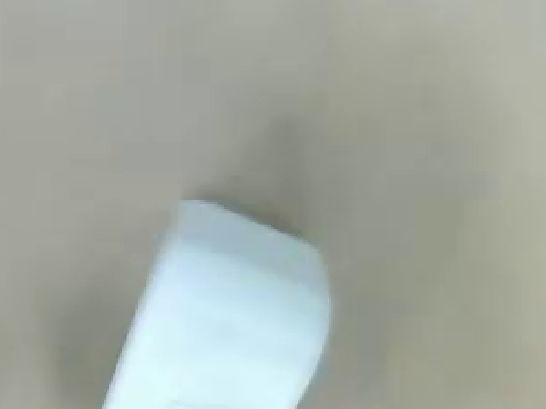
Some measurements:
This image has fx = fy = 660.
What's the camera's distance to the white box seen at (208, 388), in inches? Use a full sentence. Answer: Seen from the camera, the white box seen at (208, 388) lies at a depth of 6.4 in.
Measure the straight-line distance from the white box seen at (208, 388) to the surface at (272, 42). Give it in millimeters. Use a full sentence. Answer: The distance from the white box seen at (208, 388) to the surface at (272, 42) is 112 mm.
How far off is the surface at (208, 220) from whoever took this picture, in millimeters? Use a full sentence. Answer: The distance from the camera to the surface at (208, 220) is 199 mm.
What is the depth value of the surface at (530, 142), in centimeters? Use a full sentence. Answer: The surface at (530, 142) sits 22.1 cm from the camera.
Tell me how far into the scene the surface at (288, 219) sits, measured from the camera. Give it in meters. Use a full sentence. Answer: Relative to the camera, the surface at (288, 219) sits at a depth of 0.227 m.
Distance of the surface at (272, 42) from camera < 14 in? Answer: Yep.
